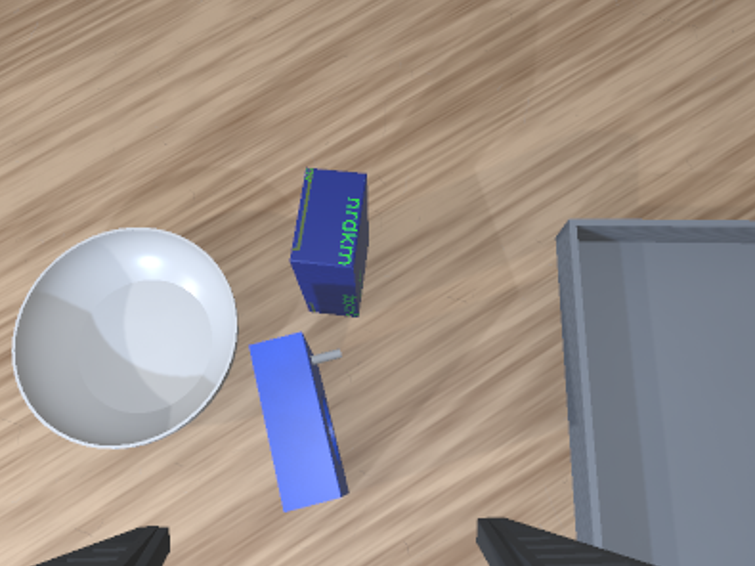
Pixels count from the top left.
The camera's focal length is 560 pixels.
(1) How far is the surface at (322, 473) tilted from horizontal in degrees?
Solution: 0 deg.
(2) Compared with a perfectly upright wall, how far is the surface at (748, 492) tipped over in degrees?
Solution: 90 deg.
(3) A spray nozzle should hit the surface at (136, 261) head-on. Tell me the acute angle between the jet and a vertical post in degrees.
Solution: 43 deg.
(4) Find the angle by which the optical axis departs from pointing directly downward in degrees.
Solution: 20 deg.
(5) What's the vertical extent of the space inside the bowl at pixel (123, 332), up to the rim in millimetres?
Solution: 32 mm.
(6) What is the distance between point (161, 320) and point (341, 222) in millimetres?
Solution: 155 mm.
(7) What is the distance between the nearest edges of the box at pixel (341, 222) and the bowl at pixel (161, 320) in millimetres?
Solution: 42 mm.
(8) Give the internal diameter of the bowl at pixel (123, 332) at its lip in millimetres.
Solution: 136 mm.
